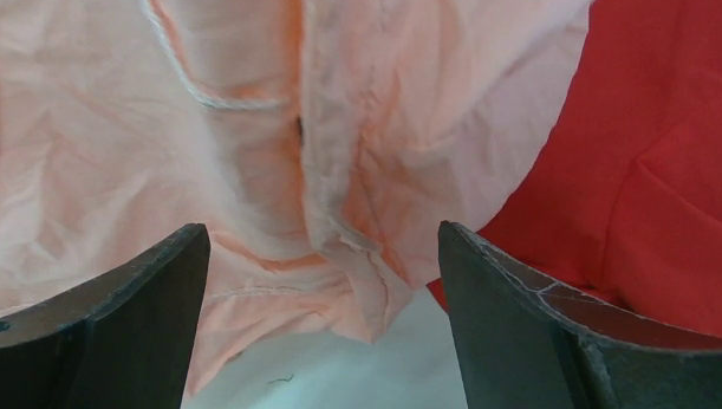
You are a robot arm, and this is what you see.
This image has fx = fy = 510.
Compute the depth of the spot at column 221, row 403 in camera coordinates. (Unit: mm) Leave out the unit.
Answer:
316
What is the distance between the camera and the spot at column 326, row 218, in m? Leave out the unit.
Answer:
0.180
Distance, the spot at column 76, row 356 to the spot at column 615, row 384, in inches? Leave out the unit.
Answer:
2.7
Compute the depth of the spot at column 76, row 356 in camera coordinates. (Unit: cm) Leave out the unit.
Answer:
7.0
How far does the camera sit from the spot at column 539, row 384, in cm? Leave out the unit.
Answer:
8.3
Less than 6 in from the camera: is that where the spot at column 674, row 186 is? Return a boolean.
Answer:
false
